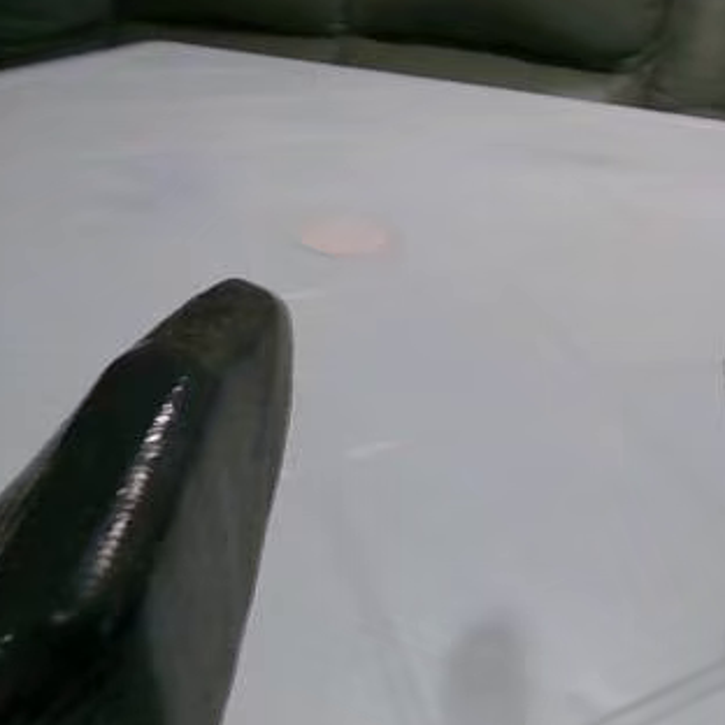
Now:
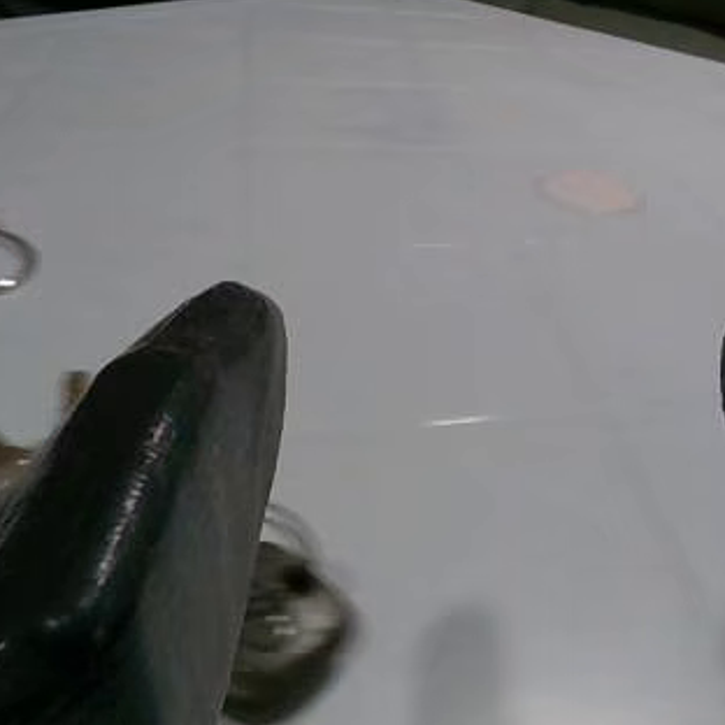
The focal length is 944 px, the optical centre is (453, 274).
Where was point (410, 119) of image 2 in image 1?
[170, 183]
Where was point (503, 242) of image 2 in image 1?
hidden
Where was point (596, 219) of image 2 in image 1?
[352, 262]
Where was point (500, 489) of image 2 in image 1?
hidden
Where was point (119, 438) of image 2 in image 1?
on the gripper
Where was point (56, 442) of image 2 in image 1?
on the gripper
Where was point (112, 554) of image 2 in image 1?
on the gripper
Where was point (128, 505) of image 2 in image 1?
on the gripper
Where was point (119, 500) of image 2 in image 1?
on the gripper
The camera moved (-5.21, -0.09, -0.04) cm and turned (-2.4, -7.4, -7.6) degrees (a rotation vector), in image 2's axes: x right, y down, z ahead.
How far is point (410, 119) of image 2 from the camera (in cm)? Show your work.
In image 1: (170, 183)
Lens distortion: small
With the camera's turn undone = (170, 183) rotated by (2.4, 7.4, 7.6) degrees = (314, 118)
Shift in x = 314 - 410 = -96 px
Pixels from centre = 314 - 453 = -139 px
Depth = (focal length * move right - pixels from centre * move ahead) / shift = (944 * (-5.21) - (-139) * (-0.04)) / (-96) = (-4918.24 - 5.56) / (-96) = -4923.8 / (-96) = 51.3 cm
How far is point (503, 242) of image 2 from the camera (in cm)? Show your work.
In image 1: hidden, so can't triangulate
Depth by eye: about 37.9 cm
